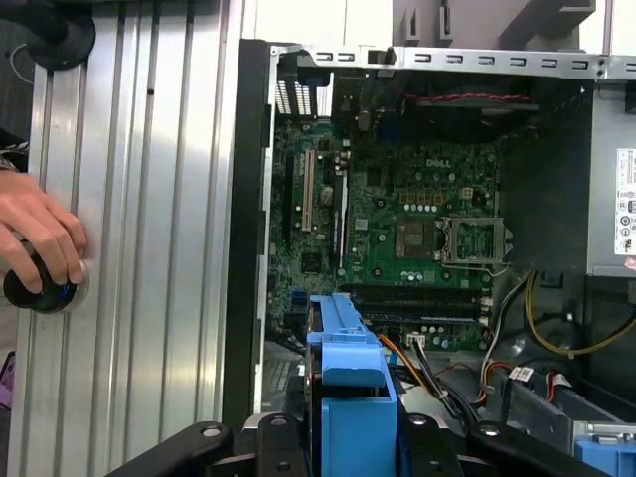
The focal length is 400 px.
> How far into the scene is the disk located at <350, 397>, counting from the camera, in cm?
11.6 centimeters
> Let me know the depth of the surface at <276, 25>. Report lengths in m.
0.453 meters
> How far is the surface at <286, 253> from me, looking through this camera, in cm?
42.8 centimeters
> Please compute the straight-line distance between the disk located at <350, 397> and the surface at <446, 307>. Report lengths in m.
0.328 meters
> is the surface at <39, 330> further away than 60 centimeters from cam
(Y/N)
N
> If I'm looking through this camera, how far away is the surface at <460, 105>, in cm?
28.5 centimeters
